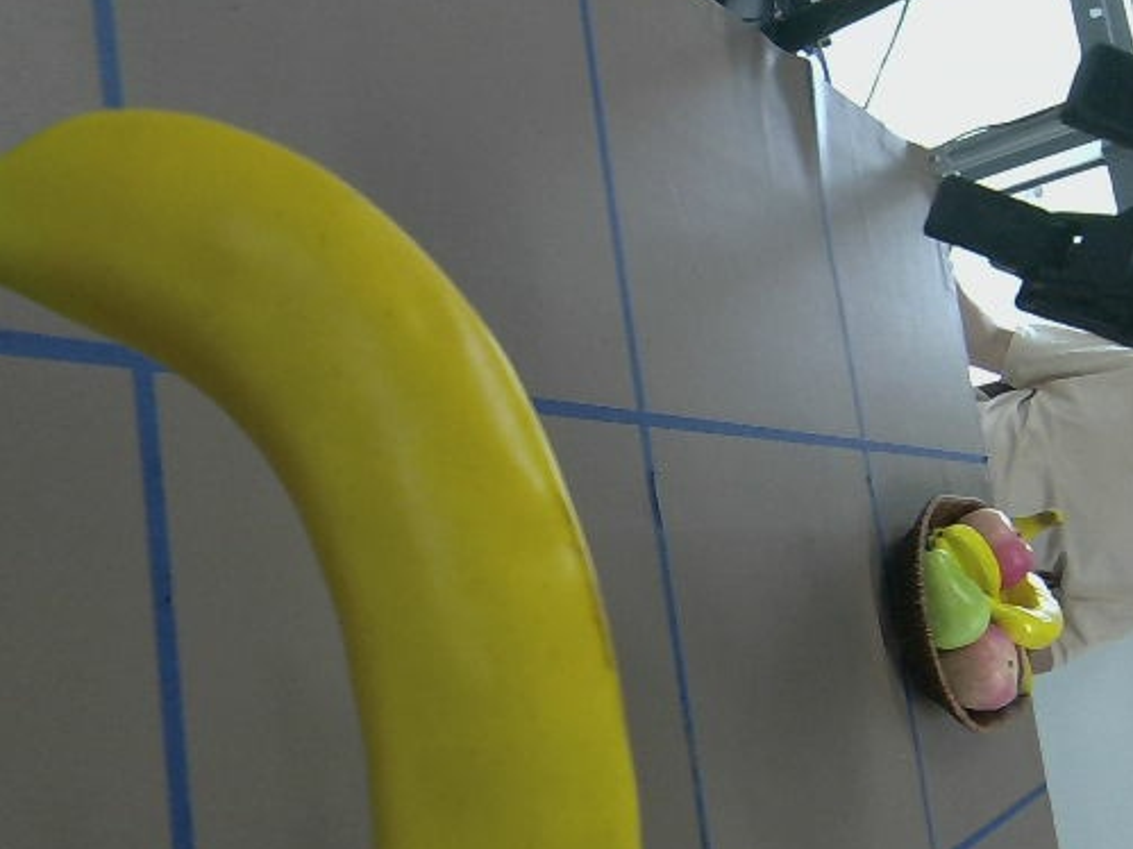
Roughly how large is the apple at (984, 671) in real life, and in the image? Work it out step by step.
Real size: about 7.1 cm
Edge pixels: (949, 689), (1017, 656)
Size in the image = sqrt((1017 - 949)^2 + (689 - 656)^2) = 76 px
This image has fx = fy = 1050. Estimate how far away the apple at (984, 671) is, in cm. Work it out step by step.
Depth = focal length * real size / size in the image = 1050 * 7.1 / 76 = 98.1 cm
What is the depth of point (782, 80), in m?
1.027
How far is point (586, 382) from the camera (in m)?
0.687
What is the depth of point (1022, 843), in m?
1.171
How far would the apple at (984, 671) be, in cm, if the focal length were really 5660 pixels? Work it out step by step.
Depth = focal length * real size / size in the image = 5660 * 7.1 / 76 = 528.8 cm
